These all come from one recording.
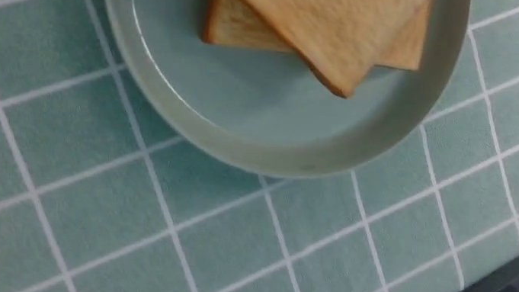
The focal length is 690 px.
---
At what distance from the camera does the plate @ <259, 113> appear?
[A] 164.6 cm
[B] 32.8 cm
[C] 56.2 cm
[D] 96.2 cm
B
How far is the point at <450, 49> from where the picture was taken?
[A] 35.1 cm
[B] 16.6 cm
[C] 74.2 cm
A
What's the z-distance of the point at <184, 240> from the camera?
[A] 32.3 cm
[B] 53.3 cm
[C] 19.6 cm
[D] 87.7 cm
A
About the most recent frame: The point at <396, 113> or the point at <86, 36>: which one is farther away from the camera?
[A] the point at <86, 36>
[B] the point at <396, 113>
B
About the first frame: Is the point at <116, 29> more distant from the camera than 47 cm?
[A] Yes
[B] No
B
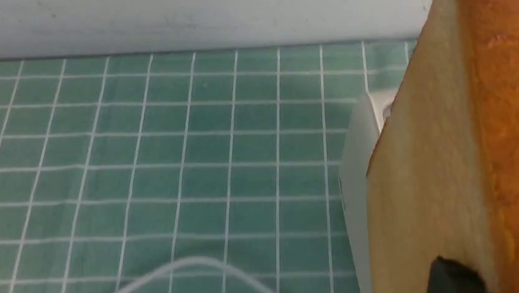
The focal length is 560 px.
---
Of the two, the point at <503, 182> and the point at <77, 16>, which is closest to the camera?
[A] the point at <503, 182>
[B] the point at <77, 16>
A
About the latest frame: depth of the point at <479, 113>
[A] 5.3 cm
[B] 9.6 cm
B
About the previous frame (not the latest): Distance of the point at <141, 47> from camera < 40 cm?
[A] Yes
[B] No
A
